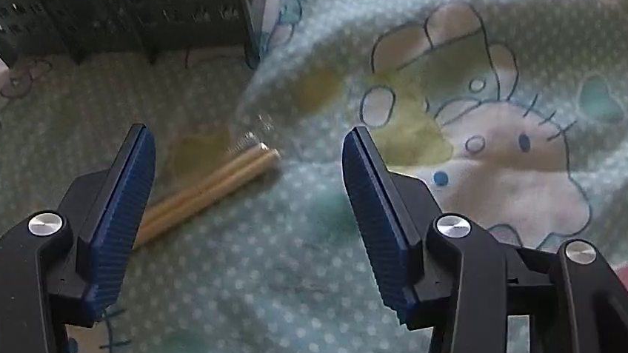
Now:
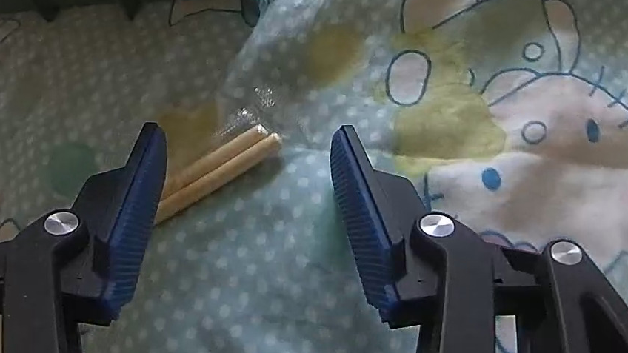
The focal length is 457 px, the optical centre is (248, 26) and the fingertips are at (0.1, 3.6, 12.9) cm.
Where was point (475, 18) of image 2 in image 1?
[430, 60]
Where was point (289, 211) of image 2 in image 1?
[287, 207]
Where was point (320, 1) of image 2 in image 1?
[308, 50]
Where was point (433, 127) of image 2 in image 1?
[396, 143]
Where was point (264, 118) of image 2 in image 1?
[266, 138]
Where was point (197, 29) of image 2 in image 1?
[209, 72]
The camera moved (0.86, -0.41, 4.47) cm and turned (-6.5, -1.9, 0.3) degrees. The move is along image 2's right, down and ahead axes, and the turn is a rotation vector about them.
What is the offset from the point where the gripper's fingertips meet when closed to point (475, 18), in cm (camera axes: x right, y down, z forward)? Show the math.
Match in image 1: (430, 60)
Lens distortion: too large to triangulate
Estimated depth: about 14.6 cm
Right of the camera: about 7.9 cm
Down from the camera: about -0.3 cm
From the fingertips = (right, down, depth) - fingertips = (7.9, -0.3, 14.6) - (0.1, 3.6, 12.9) = (7.8, -3.9, 1.7) cm
Would closing now pinch that exact spot? no
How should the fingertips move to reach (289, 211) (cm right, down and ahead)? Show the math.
Match in image 1: (287, 207)
Lens distortion: small
Corrected for the turn = (287, 207) rotated by (6.5, 1.9, -0.3) degrees = (301, 150)
Disparity in y = 150 - 211 = -61 px
Pixels from centre = 150 - 26 = 124 px
Depth = (focal length * move down - pixels from centre * move ahead) / disparity = (457 * (-0.41) - 124 * 4.47) / (-61) = (-187.37 - 554.28) / (-61) = -741.65 / (-61) = 12.2 cm
Right of the camera: about 1.1 cm
Down from the camera: about 5.2 cm
From the fingertips = (right, down, depth) - fingertips = (1.1, 5.2, 12.2) - (0.1, 3.6, 12.9) = (1.0, 1.6, -0.7) cm
Would closing now pinch that exact spot? maybe
